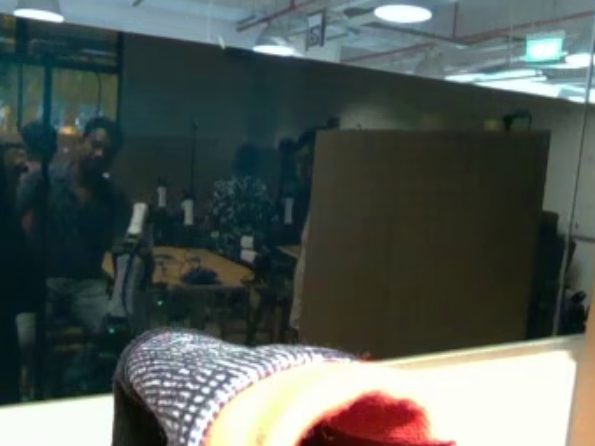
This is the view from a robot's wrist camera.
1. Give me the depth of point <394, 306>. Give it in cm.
91.7 cm
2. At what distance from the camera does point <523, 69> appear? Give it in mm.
1001 mm
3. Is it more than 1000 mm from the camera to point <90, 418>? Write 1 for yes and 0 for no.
0
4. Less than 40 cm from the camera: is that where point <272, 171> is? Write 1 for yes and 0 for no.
0
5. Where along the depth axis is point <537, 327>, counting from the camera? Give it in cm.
108.2 cm
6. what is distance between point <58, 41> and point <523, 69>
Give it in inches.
29.8 in
